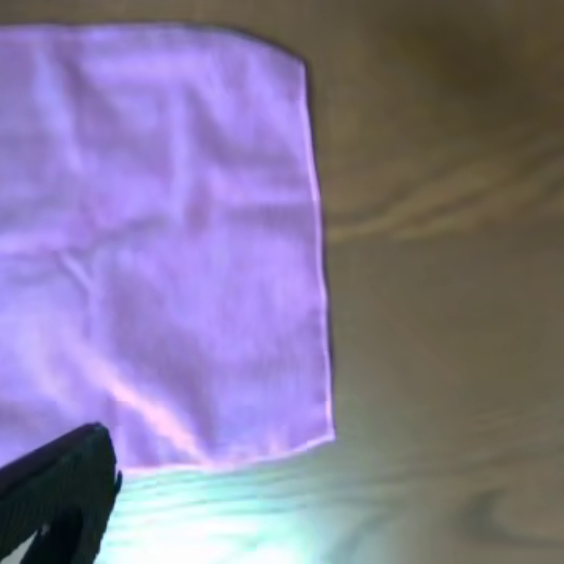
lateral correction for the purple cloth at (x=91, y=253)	left
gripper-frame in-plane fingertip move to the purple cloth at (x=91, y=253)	left 16.8 cm, down 4.8 cm
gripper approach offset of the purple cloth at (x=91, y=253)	22.8 cm
